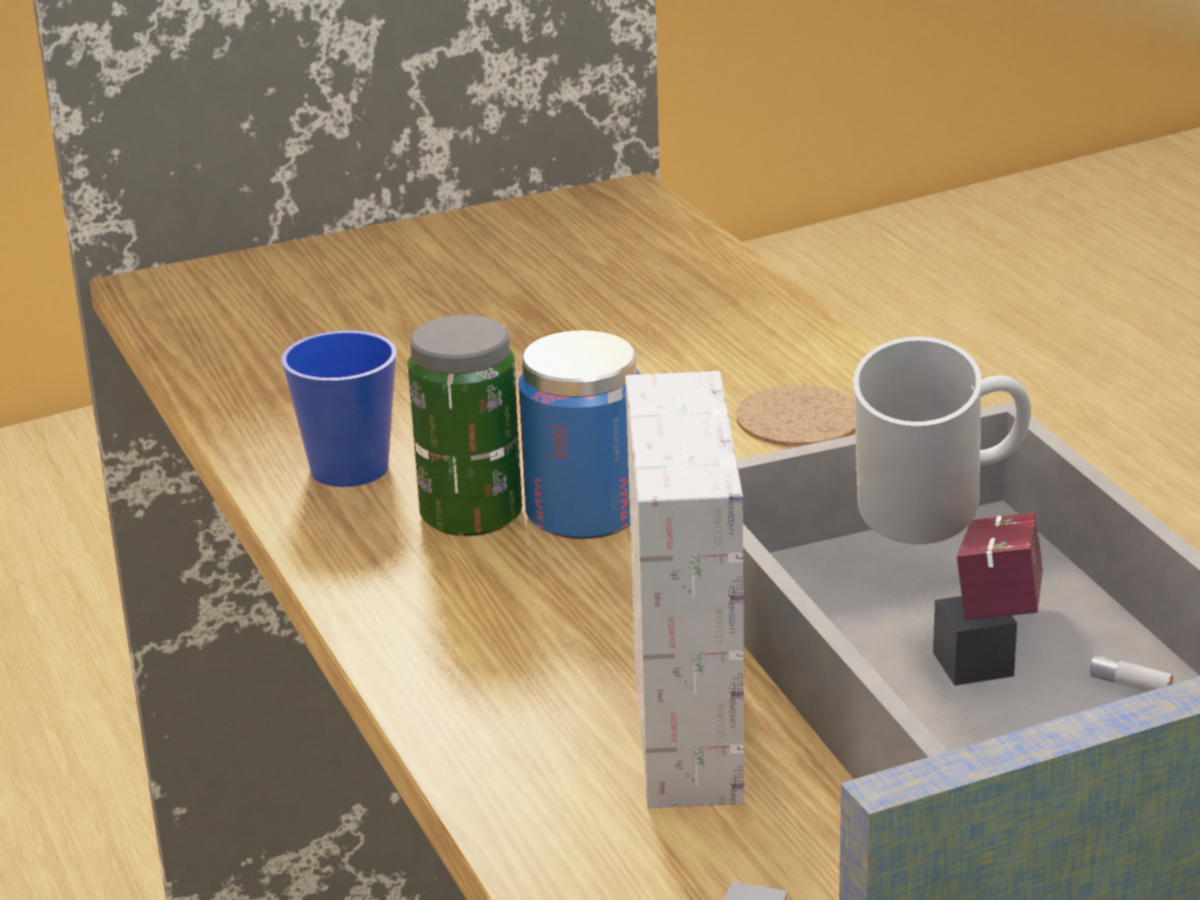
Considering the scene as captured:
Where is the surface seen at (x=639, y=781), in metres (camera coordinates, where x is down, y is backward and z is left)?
(0.200, -1.437, -0.024)

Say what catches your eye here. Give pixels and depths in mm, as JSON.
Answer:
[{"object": "cup", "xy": [343, 404], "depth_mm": 1737}, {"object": "mug", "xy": [929, 458], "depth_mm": 1515}]

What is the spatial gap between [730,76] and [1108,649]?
9.008ft

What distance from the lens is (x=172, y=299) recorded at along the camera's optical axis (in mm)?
2099

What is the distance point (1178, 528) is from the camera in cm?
336.0

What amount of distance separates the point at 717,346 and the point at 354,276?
359 millimetres

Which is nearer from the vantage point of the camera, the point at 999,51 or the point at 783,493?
the point at 783,493

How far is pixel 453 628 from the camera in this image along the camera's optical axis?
5.244ft

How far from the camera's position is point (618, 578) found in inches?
64.93

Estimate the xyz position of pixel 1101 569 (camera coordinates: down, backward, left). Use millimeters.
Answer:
(80, -1606, -338)

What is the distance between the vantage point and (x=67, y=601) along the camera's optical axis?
328.4 cm

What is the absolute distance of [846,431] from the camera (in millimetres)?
1824

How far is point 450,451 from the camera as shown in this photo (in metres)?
1.671

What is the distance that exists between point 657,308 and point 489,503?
40.9 centimetres

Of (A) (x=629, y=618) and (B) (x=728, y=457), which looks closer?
(B) (x=728, y=457)

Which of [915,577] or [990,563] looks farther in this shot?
[915,577]

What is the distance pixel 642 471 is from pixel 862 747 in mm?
219

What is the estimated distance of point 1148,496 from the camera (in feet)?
11.299
